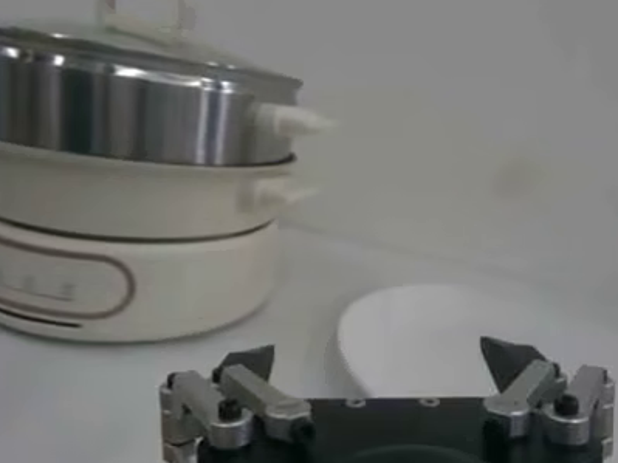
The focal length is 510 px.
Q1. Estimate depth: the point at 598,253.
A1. Around 68.0 centimetres.

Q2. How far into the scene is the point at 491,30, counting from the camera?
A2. Around 67.3 centimetres.

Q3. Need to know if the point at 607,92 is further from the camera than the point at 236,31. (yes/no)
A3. No.

